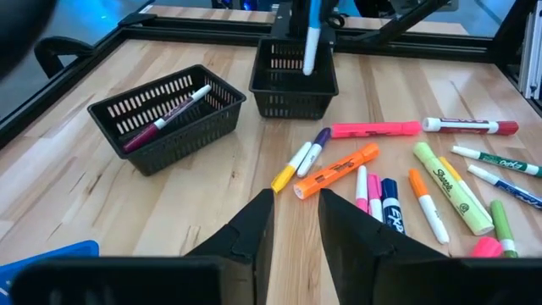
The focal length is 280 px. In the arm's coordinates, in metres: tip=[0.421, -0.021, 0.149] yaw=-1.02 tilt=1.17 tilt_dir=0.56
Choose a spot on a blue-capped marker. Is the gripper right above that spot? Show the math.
Blue-capped marker: at (324, 135)
Going straight down, the gripper lands: below the picture
Gap right in the picture ~ 0.051 m
Gap up in the picture ~ 0.207 m
Picture right, in the arm's axes = (cos(yaw), sin(yaw)) = (cos(-1.02), sin(-1.02)) = (0.523, -0.852)
Picture up, in the arm's axes = (-sin(yaw), cos(yaw)) = (0.852, 0.523)
Move = gap right * picture right + gap up * picture up = 0.051 * (0.523, -0.852) + 0.207 * (0.852, 0.523) = (0.203, 0.065) m
Target = tip + move = (0.421, -0.021) + (0.203, 0.065) = (0.624, 0.044) m
Distance to move = sqrt(0.203**2 + 0.065**2) = 0.213 m
Lined up (within 0.02 m)? 0.213 >= 0.02, so no
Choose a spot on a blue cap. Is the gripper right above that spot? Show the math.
Blue cap: at (388, 183)
Going straight down, the gripper lands: below the picture
Gap right in the picture ~ 0.108 m
Gap up in the picture ~ 0.126 m
Picture right, in the arm's axes = (cos(yaw), sin(yaw)) = (cos(-1.02), sin(-1.02)) = (0.523, -0.852)
Picture up, in the arm's axes = (-sin(yaw), cos(yaw)) = (0.852, 0.523)
Move = gap right * picture right + gap up * picture up = 0.108 * (0.523, -0.852) + 0.126 * (0.852, 0.523) = (0.164, -0.026) m
Target = tip + move = (0.421, -0.021) + (0.164, -0.026) = (0.585, -0.047) m
Distance to move = sqrt(0.164**2 + (-0.026)**2) = 0.166 m
Lined up (within 0.02 m)? 0.166 >= 0.02, so no
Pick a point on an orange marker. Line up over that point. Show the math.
Orange marker: at (324, 177)
Going straight down, the gripper lands: below the picture
Gap right in the picture ~ 0.041 m
Gap up in the picture ~ 0.135 m
Picture right, in the arm's axes = (cos(yaw), sin(yaw)) = (cos(-1.02), sin(-1.02)) = (0.523, -0.852)
Picture up, in the arm's axes = (-sin(yaw), cos(yaw)) = (0.852, 0.523)
Move = gap right * picture right + gap up * picture up = 0.041 * (0.523, -0.852) + 0.135 * (0.852, 0.523) = (0.136, 0.036) m
Target = tip + move = (0.421, -0.021) + (0.136, 0.036) = (0.557, 0.015) m
Distance to move = sqrt(0.136**2 + 0.036**2) = 0.141 m
Lined up before the move (within 0.02 m)? 0.141 >= 0.02, so no
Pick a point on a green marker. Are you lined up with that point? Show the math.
Green marker: at (505, 236)
Going straight down, the gripper lands: below the picture
Gap right in the picture ~ 0.203 m
Gap up in the picture ~ 0.068 m
Picture right, in the arm's axes = (cos(yaw), sin(yaw)) = (cos(-1.02), sin(-1.02)) = (0.523, -0.852)
Picture up, in the arm's axes = (-sin(yaw), cos(yaw)) = (0.852, 0.523)
Move = gap right * picture right + gap up * picture up = 0.203 * (0.523, -0.852) + 0.068 * (0.852, 0.523) = (0.164, -0.137) m
Target = tip + move = (0.421, -0.021) + (0.164, -0.137) = (0.585, -0.158) m
Distance to move = sqrt(0.164**2 + (-0.137)**2) = 0.214 m
Lined up (within 0.02 m)? 0.214 >= 0.02, so no
